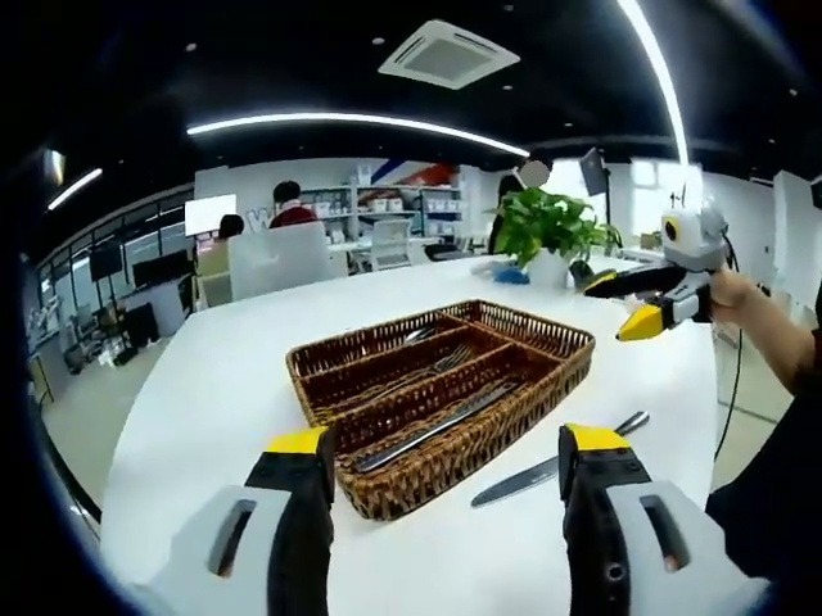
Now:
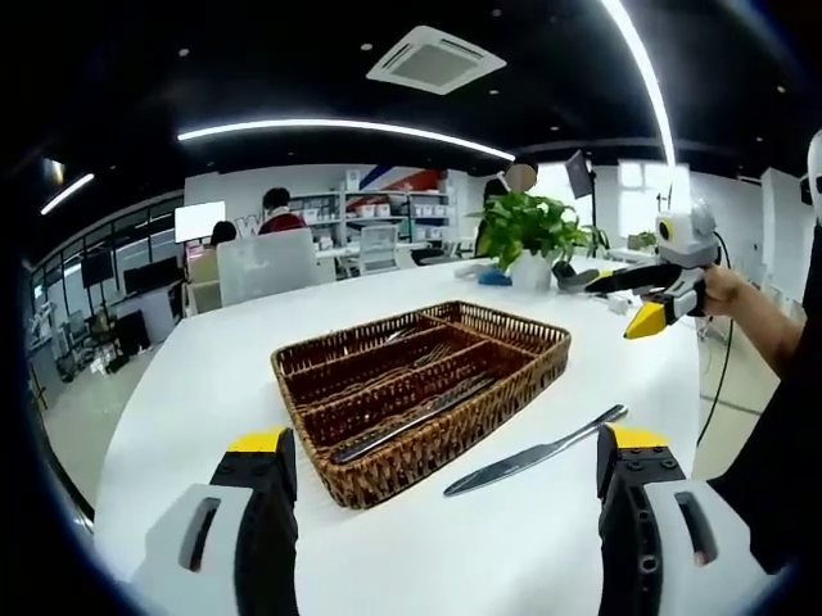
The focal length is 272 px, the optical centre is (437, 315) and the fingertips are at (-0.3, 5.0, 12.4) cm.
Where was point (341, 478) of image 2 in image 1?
[367, 491]
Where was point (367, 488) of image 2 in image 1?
[393, 499]
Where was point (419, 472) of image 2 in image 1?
[446, 482]
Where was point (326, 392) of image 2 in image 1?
[345, 394]
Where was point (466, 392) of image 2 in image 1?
[490, 396]
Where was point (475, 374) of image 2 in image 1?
[499, 377]
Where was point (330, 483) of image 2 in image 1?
[354, 495]
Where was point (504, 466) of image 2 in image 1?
[532, 475]
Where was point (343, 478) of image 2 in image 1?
[370, 491]
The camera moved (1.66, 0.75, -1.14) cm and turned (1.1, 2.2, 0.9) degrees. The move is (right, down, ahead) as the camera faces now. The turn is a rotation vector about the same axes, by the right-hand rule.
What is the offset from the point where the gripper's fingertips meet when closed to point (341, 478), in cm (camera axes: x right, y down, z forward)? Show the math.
In image 1: (367, 491)
Lens distortion: too large to triangulate
Estimated depth: about 14.9 cm
Right of the camera: about -6.4 cm
Down from the camera: about 10.8 cm
From the fingertips = (right, down, depth) - fingertips = (-6.4, 10.8, 14.9) - (-0.3, 5.0, 12.4) = (-6.1, 5.8, 2.5) cm
Is that point where the fingertips would close? no
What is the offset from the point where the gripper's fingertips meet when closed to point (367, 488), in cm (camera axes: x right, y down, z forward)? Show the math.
In image 1: (393, 499)
Lens distortion: too large to triangulate
Estimated depth: about 16.1 cm
Right of the camera: about -4.9 cm
Down from the camera: about 12.3 cm
From the fingertips = (right, down, depth) - fingertips = (-4.9, 12.3, 16.1) - (-0.3, 5.0, 12.4) = (-4.6, 7.3, 3.7) cm
Is that point where the fingertips would close? no
